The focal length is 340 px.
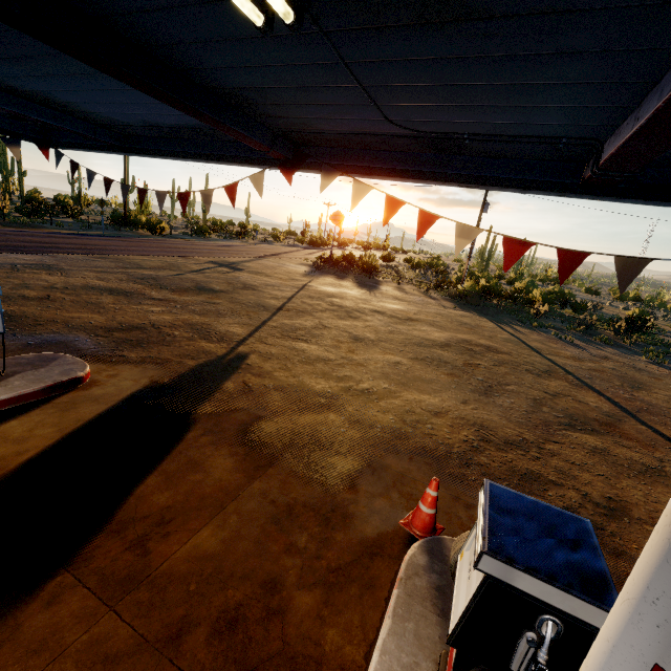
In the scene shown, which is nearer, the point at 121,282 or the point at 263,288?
the point at 121,282

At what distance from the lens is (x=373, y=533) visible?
3902 millimetres

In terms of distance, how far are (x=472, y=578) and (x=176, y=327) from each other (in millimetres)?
9187

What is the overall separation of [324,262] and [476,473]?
1016 inches

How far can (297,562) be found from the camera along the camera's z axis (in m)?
3.39

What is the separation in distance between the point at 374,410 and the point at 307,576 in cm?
381

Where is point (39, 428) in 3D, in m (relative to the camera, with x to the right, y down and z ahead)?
(-4.11, 1.29, 4.65)

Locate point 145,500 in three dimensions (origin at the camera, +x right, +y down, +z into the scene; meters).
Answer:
(-2.16, 1.87, 3.80)

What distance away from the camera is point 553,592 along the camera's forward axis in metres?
1.65

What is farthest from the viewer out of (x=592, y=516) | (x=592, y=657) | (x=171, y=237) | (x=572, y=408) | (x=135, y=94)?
(x=171, y=237)

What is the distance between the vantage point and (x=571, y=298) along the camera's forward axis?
3838cm

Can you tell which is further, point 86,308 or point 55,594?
point 86,308

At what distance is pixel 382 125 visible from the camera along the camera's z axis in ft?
10.8

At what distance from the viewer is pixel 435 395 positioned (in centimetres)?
807

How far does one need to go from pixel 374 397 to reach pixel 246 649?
5160 mm

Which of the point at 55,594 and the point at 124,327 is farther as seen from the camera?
the point at 124,327

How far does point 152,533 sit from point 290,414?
2.98 meters

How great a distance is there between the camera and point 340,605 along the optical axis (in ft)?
10.1

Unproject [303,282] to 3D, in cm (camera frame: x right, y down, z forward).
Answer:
(-186, -308, 1953)

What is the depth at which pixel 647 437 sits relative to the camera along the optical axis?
307 inches

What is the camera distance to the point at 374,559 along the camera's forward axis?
3.58 metres

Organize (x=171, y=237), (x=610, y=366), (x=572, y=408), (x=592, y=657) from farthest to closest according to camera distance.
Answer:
(x=171, y=237), (x=610, y=366), (x=572, y=408), (x=592, y=657)

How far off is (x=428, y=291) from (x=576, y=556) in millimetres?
24974
